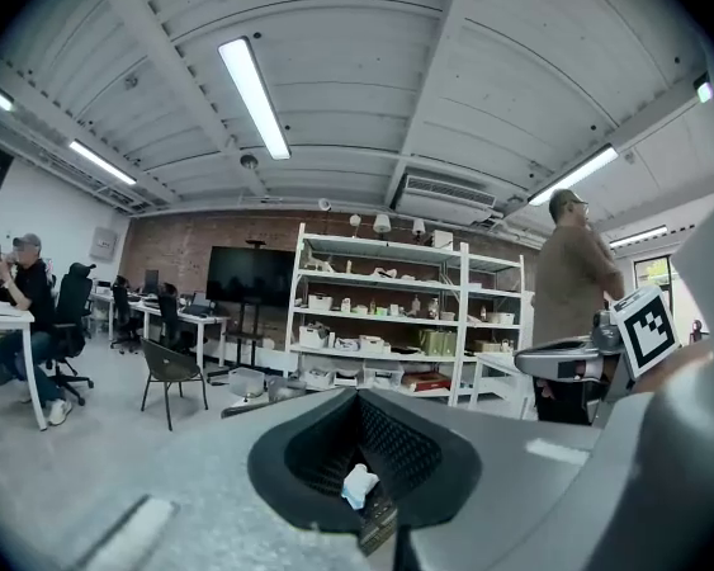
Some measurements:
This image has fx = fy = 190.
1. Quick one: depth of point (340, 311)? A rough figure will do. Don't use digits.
Seven feet.
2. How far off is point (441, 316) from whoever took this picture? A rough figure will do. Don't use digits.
Seven feet.
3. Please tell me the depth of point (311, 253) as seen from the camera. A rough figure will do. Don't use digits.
Nine feet.
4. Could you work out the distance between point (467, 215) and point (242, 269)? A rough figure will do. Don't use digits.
Ten feet.
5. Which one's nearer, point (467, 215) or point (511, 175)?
Point (511, 175).
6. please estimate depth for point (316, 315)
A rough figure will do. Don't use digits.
Eight feet.
